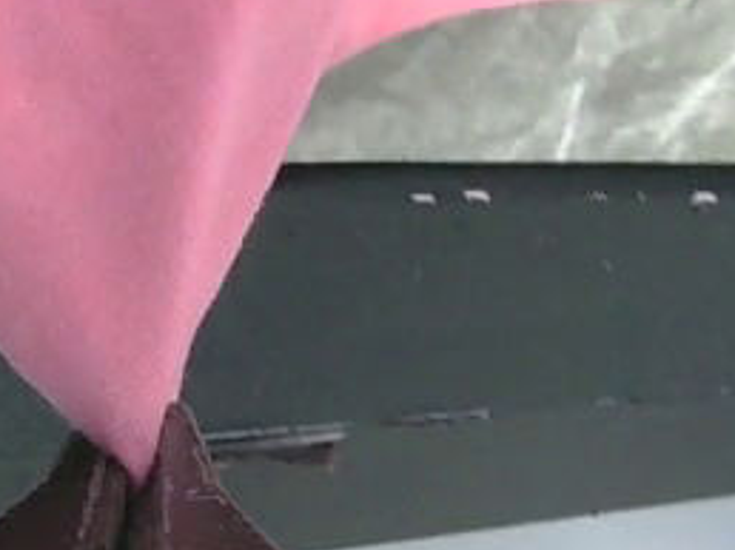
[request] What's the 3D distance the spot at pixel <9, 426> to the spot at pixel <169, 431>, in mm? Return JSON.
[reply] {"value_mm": 95}
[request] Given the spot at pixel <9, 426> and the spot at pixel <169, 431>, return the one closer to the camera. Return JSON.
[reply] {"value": "spot at pixel <169, 431>"}
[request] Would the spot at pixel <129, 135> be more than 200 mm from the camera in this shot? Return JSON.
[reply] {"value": false}
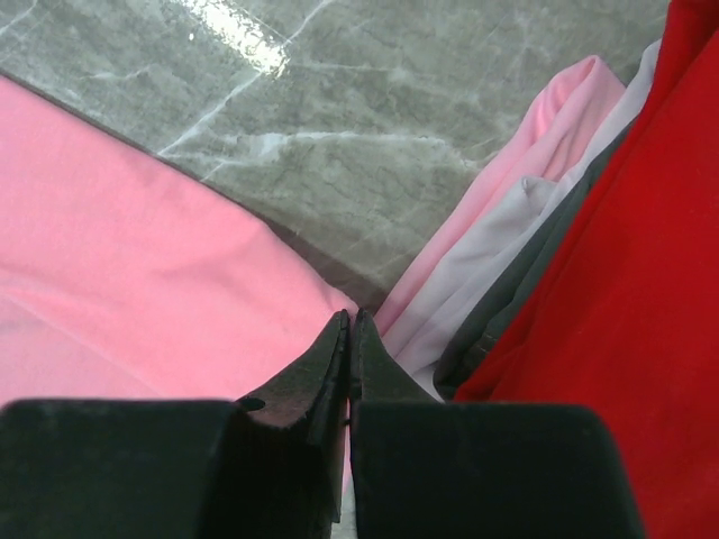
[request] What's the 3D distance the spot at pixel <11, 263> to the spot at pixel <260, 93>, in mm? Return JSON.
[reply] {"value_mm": 148}
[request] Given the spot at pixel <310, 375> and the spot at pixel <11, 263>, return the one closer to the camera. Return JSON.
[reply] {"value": "spot at pixel <310, 375>"}
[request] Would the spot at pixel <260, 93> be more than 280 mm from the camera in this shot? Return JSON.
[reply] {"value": false}
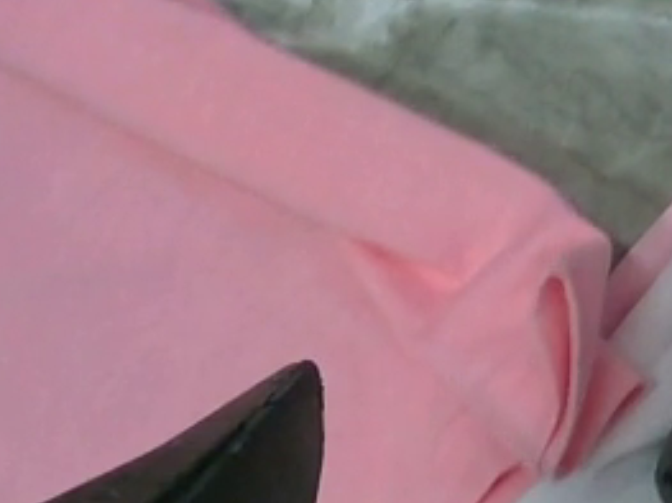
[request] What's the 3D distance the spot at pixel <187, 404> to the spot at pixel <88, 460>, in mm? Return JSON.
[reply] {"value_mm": 32}
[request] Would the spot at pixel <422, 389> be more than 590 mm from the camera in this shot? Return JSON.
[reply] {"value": false}
